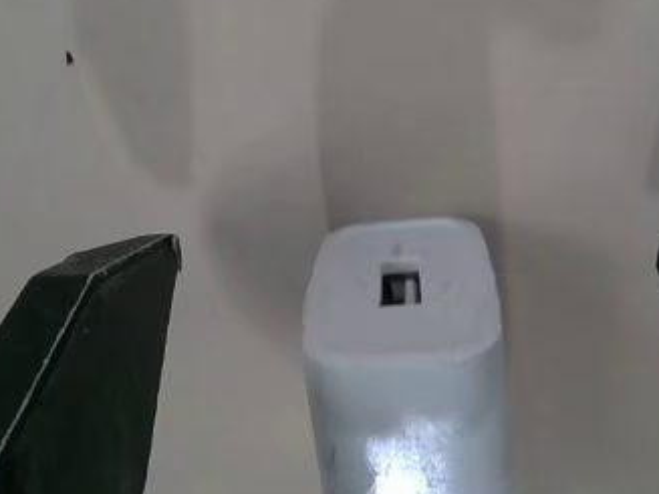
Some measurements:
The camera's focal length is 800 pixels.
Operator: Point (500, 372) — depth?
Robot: roughly 9.4 cm
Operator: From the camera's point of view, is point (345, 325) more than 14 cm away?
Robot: no
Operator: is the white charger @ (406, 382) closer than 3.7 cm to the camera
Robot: no
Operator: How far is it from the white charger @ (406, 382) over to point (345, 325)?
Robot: roughly 0.9 cm
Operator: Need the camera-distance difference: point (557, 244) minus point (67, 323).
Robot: roughly 4.3 cm
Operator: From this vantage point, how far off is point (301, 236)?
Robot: roughly 12.0 cm
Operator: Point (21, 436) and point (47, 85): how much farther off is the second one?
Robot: roughly 4.9 cm
